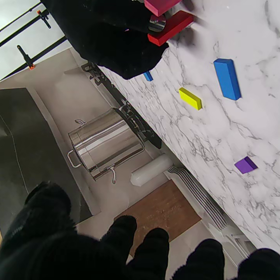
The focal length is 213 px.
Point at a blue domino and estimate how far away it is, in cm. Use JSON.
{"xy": [227, 78], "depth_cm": 21.3}
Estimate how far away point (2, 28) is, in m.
3.564
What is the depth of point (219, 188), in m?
0.530
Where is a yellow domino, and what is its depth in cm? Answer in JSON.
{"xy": [189, 98], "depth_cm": 32.1}
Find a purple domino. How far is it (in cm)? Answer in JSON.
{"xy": [246, 165], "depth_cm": 30.3}
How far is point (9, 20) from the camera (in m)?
3.663
